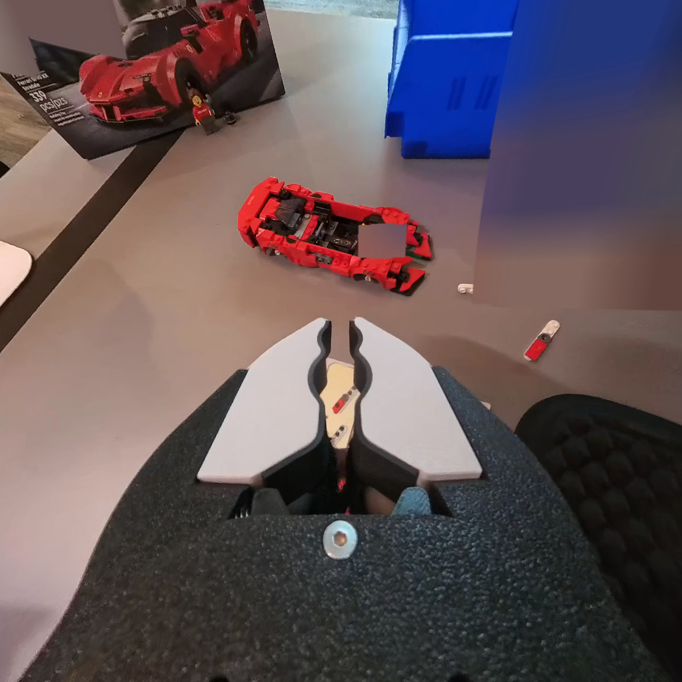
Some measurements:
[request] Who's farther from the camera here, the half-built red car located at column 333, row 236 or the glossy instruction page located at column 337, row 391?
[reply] the half-built red car
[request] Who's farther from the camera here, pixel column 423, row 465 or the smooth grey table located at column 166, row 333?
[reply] the smooth grey table located at column 166, row 333
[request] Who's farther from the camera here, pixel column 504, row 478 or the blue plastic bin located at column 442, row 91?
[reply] the blue plastic bin located at column 442, row 91
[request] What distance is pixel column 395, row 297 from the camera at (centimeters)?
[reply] 25cm
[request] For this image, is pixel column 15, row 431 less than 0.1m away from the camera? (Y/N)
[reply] N
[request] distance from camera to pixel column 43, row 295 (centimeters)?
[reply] 28cm
